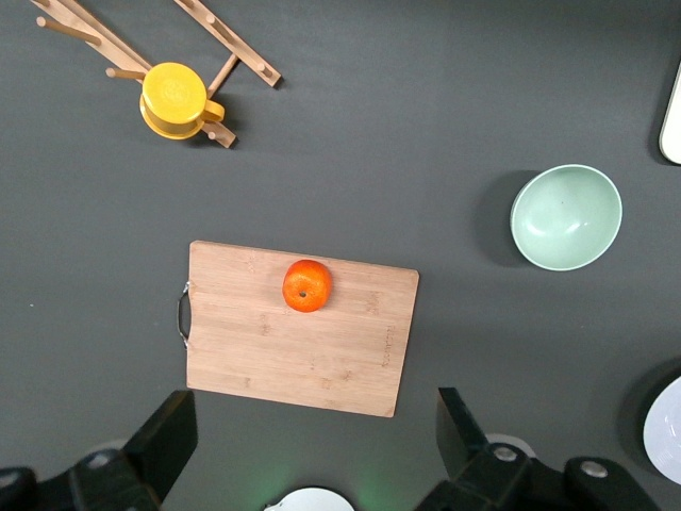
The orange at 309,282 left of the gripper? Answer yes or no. Yes.
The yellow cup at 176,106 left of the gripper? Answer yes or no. Yes.
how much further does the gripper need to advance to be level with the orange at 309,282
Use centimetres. 37.2 centimetres.
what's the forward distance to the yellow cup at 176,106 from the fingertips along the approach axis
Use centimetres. 31.3 centimetres.
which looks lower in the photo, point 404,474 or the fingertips Point 404,474.
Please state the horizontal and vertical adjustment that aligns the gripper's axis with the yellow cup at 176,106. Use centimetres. Left 17.8 centimetres, then up 20.7 centimetres.
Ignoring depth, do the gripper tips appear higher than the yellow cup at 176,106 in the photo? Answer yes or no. No.
